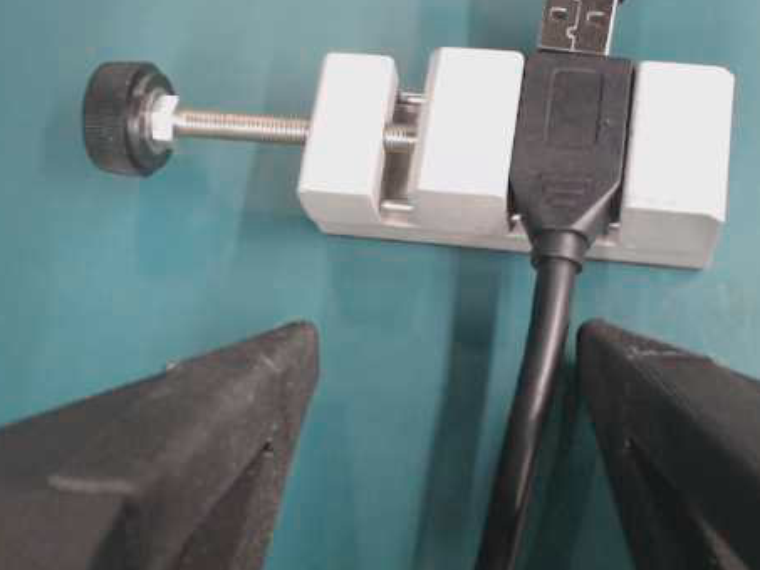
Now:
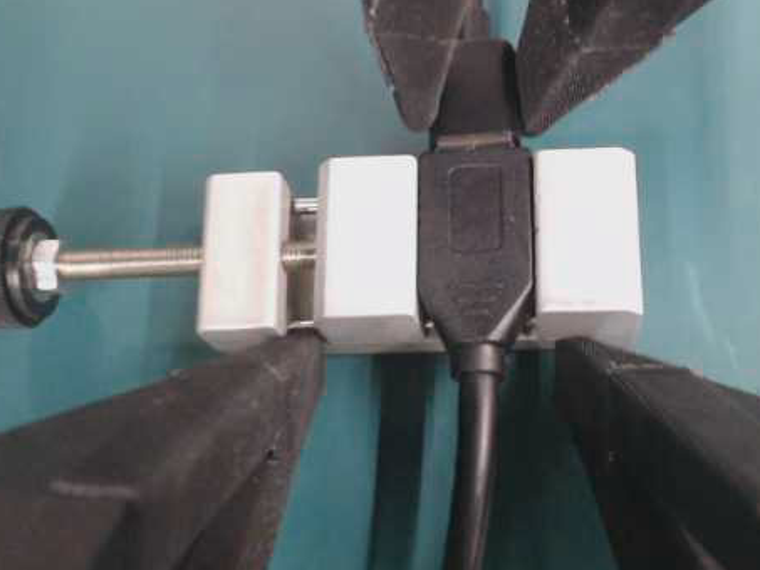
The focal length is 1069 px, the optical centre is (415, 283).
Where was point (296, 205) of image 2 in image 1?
[401, 94]
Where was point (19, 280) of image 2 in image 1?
[138, 129]
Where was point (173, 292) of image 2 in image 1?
[278, 159]
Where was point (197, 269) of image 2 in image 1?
[303, 138]
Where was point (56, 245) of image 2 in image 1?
[175, 101]
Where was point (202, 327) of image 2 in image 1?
[301, 189]
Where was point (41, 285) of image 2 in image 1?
[157, 136]
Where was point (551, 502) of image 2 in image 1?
on the gripper
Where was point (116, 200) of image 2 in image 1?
[228, 78]
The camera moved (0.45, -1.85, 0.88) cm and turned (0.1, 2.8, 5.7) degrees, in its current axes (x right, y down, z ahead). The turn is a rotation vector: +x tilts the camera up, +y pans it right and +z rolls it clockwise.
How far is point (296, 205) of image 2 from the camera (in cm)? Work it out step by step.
In image 1: (401, 94)
Lens distortion: small
Corrected for the turn = (401, 94) rotated by (-0.1, -2.8, -5.7) degrees = (330, 100)
Parallax in y = 100 - 205 = -105 px
Pixels from centre = 100 - 283 = -183 px
Depth = (focal length * move down - pixels from centre * move ahead) / parallax = (1069 * (-1.85) - (-183) * 0.88) / (-105) = (-1977.65 - (-161.04)) / (-105) = -1816.61 / (-105) = 17.3 cm
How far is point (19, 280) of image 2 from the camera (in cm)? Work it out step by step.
In image 1: (138, 129)
Lens distortion: small
Corrected for the turn = (138, 129) rotated by (-0.1, -2.8, -5.7) degrees = (68, 160)
Parallax in y = 160 - 280 = -120 px
Pixels from centre = 160 - 283 = -123 px
Depth = (focal length * move down - pixels from centre * move ahead) / parallax = (1069 * (-1.85) - (-123) * 0.88) / (-120) = (-1977.65 - (-108.24)) / (-120) = -1869.41 / (-120) = 15.6 cm
